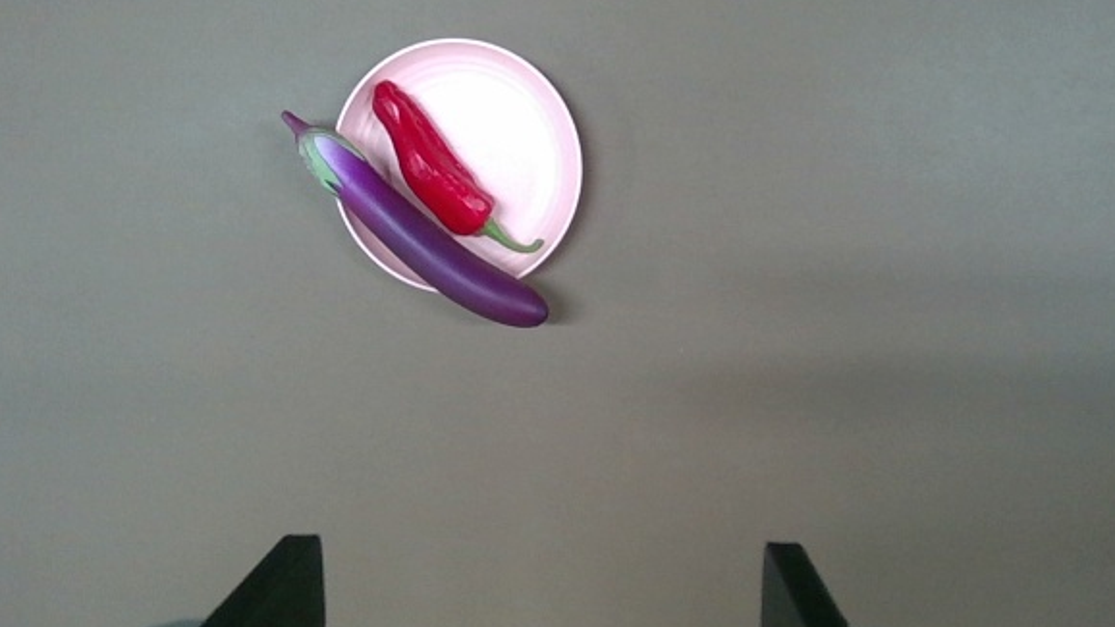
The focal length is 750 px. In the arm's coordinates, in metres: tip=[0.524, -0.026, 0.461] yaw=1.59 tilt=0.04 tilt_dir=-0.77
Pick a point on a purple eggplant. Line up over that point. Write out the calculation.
Purple eggplant: at (475, 284)
Going straight down, the gripper lands at: (595, 312)
Gap right in the picture ≈ -0.088 m
Gap up in the picture ≈ 0.031 m
Picture right, in the arm's axes = (cos(yaw), sin(yaw)) = (cos(1.59), sin(1.59)) = (-0.019, 1.000)
Picture up, in the arm's axes = (-sin(yaw), cos(yaw)) = (-1.000, -0.019)
Move = gap right × picture right + gap up × picture up = -0.088 × (-0.019, 1.000) + 0.031 × (-1.000, -0.019) = (-0.029, -0.089) m
Target = tip + move = (0.524, -0.026) + (-0.029, -0.089) = (0.495, -0.115) m
Distance to move = √((-0.029)² + (-0.089)²) = 0.094 m
Lined up already (within 0.02 m)? 0.094 ≥ 0.02, so no
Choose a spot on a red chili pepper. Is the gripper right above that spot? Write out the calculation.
Red chili pepper: at (440, 180)
Going straight down, the gripper lands at: (595, 312)
Gap right in the picture ≈ -0.115 m
Gap up in the picture ≈ 0.109 m
Picture right, in the arm's axes = (cos(yaw), sin(yaw)) = (cos(1.59), sin(1.59)) = (-0.019, 1.000)
Picture up, in the arm's axes = (-sin(yaw), cos(yaw)) = (-1.000, -0.019)
Move = gap right × picture right + gap up × picture up = -0.115 × (-0.019, 1.000) + 0.109 × (-1.000, -0.019) = (-0.107, -0.117) m
Target = tip + move = (0.524, -0.026) + (-0.107, -0.117) = (0.417, -0.143) m
Distance to move = √((-0.107)² + (-0.117)²) = 0.159 m
Lined up (within 0.02 m)? 0.159 ≥ 0.02, so no
